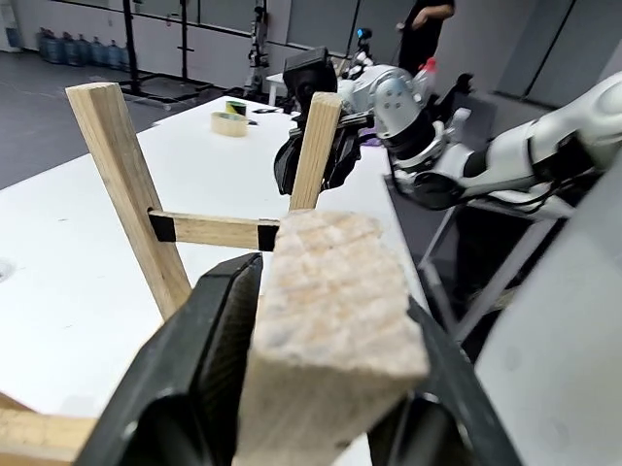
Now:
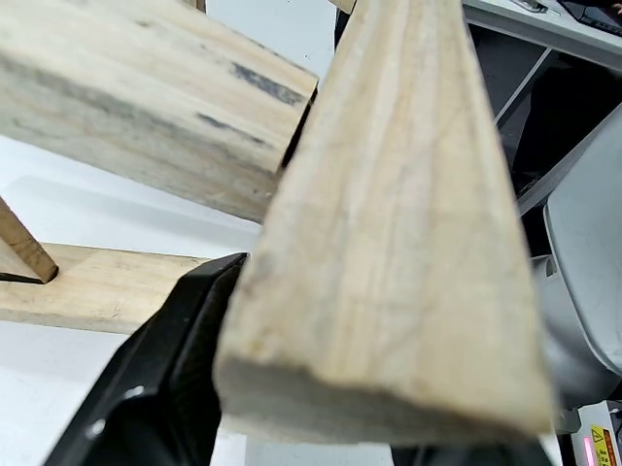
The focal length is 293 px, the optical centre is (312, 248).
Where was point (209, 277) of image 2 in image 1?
on the gripper
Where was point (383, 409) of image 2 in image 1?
on the gripper
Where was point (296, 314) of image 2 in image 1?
out of view
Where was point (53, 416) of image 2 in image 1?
out of view
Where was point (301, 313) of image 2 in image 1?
out of view
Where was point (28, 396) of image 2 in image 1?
out of view
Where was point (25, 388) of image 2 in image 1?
out of view
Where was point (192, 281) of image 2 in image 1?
on the gripper
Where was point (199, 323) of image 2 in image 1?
on the gripper
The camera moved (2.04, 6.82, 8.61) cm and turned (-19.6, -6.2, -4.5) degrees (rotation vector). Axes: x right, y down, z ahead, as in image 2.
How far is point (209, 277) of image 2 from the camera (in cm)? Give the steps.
Match in image 1: it moves with the camera, so can't triangulate
Estimated depth ≈ 6.6 cm
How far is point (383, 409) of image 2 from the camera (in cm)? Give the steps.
Match in image 1: it moves with the camera, so can't triangulate
Estimated depth ≈ 5.3 cm
